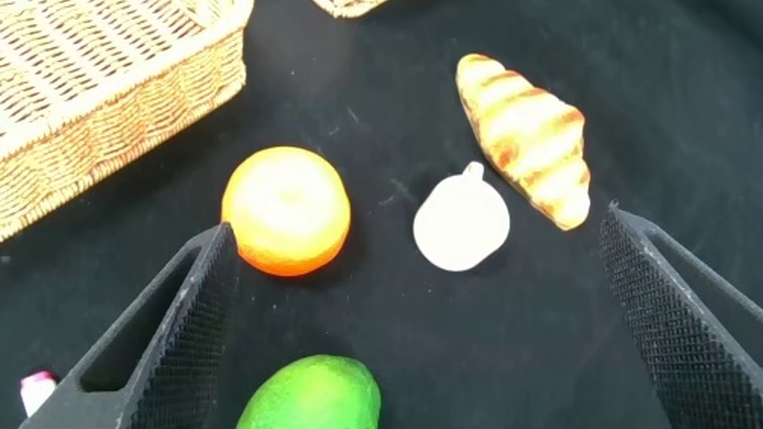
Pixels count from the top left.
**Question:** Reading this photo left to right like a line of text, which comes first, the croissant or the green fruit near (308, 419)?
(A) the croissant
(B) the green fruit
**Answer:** (B) the green fruit

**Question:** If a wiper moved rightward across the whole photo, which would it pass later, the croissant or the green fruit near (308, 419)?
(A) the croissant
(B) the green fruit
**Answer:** (A) the croissant

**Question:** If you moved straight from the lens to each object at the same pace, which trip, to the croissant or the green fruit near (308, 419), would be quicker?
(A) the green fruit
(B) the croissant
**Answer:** (A) the green fruit

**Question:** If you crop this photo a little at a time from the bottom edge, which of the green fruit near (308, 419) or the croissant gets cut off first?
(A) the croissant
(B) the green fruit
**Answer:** (B) the green fruit

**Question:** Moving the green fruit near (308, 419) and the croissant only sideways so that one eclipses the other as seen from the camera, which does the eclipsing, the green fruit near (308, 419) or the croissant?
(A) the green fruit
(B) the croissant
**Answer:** (A) the green fruit

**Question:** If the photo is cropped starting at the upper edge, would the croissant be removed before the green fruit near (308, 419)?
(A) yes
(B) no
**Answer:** (A) yes

